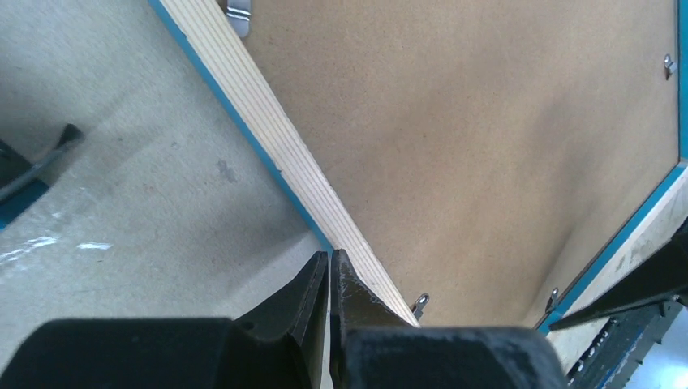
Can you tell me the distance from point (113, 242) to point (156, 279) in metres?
0.021

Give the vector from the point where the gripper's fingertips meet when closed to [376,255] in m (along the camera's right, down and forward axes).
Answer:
(0.022, 0.004, 0.026)

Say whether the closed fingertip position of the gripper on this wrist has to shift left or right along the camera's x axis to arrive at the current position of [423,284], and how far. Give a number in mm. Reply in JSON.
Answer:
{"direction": "right", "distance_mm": 50}

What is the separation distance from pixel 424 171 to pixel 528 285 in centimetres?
14.8

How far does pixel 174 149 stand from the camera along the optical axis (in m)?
0.129

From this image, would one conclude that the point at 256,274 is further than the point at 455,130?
No

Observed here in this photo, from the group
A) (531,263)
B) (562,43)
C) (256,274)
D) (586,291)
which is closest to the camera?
(256,274)

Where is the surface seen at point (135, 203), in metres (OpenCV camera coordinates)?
(-0.078, 0.002, 0.127)

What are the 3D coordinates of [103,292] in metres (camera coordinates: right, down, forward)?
(-0.092, 0.035, 0.129)

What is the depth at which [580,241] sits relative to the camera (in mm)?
284

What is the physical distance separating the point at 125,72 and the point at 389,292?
5.61 inches

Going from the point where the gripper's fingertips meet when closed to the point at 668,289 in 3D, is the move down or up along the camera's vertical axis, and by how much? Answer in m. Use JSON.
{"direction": "down", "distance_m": 0.021}

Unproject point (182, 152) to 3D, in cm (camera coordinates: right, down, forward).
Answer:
(-6.3, -1.7, 13.0)

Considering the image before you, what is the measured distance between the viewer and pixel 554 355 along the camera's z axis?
3.2cm

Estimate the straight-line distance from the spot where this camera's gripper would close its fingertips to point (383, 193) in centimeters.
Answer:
4.0

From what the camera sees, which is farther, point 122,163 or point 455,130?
point 455,130

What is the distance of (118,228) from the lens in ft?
0.414

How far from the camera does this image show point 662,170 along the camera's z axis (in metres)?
0.328

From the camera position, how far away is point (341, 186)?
0.155m

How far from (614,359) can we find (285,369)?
0.480 meters

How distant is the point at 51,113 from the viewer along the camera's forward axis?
0.109 meters

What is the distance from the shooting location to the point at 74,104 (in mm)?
112

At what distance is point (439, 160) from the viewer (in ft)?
0.589

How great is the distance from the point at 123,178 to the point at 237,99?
0.050m

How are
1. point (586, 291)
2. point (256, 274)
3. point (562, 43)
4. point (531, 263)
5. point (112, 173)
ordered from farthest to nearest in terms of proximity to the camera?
point (586, 291) → point (531, 263) → point (562, 43) → point (256, 274) → point (112, 173)

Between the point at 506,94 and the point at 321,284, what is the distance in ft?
0.523
